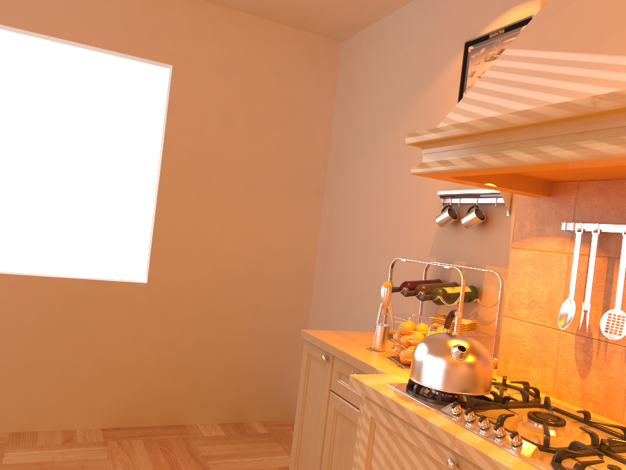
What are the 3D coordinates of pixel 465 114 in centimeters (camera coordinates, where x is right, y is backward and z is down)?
(46, -162, -36)

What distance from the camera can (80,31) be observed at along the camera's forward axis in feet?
10.3

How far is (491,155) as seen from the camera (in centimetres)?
145

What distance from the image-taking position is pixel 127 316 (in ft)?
10.9

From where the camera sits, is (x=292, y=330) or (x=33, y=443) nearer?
(x=33, y=443)

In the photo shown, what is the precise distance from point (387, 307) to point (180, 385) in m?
1.84

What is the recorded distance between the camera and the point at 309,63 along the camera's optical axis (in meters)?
3.75

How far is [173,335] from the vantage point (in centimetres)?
345

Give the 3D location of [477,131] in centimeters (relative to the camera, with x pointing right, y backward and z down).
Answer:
(44, -145, -28)

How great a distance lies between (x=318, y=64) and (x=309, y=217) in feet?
3.50

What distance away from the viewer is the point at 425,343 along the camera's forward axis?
1613mm

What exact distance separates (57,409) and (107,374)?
33 cm

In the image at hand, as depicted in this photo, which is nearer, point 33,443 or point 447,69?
point 447,69

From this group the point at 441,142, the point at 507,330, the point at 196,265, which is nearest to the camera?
the point at 441,142

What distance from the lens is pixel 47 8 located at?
120 inches

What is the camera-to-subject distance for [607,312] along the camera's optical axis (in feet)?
5.26

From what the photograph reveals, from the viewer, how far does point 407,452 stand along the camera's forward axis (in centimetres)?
151

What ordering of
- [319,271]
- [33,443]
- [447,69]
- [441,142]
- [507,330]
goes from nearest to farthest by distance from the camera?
[441,142], [507,330], [447,69], [33,443], [319,271]

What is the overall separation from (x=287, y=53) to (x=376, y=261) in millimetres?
1580

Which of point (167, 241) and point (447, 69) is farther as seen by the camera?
point (167, 241)

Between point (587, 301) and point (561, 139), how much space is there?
655mm

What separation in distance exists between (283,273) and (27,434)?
179cm

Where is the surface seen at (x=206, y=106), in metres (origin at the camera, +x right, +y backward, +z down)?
(-0.68, -3.46, -0.82)
